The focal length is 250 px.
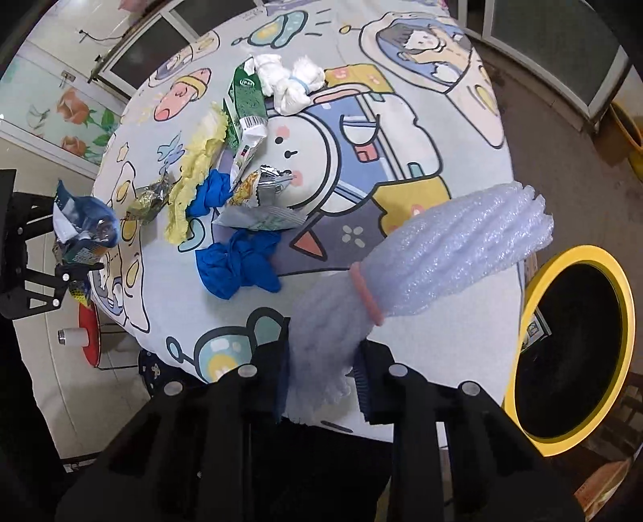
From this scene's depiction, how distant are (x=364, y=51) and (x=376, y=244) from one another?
0.898ft

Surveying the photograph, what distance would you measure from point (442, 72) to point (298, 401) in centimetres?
34.6

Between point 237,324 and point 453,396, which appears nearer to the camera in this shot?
point 453,396

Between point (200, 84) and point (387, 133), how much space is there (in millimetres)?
381

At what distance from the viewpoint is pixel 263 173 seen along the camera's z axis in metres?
0.181

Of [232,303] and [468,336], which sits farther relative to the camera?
[232,303]

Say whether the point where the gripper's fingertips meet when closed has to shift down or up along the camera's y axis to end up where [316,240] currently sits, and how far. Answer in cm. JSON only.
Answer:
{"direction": "up", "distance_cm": 5.4}

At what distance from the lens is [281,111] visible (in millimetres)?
250

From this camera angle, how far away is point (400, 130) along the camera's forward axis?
8.34 inches

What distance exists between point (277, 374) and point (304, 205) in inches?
6.85

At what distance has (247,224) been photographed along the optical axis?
0.217 meters

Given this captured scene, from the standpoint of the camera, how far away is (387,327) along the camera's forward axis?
7.25 inches

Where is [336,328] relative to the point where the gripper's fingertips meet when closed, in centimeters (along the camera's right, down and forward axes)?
(0.4, -1.3, -4.5)

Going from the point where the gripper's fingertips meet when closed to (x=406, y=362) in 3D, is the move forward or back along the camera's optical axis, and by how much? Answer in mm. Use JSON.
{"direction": "forward", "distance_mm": 46}

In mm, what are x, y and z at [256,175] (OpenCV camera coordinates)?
(-50, -66, 179)

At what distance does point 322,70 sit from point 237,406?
1.055 feet

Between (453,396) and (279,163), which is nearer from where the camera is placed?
(453,396)

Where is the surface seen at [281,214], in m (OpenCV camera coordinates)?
(-0.033, -0.039, 0.200)

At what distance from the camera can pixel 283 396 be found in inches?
2.95

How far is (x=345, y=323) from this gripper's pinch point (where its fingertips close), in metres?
0.047

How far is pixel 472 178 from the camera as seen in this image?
0.609ft

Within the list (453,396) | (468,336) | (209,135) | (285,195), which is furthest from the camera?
(209,135)

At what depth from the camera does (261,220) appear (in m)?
0.205

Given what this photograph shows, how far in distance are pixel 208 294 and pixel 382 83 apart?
0.998 feet

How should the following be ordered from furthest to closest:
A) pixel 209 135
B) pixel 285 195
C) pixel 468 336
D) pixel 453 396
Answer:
pixel 209 135
pixel 285 195
pixel 468 336
pixel 453 396

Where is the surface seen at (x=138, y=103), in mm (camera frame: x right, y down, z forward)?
(-499, -430, 428)

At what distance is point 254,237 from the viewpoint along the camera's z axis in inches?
8.76
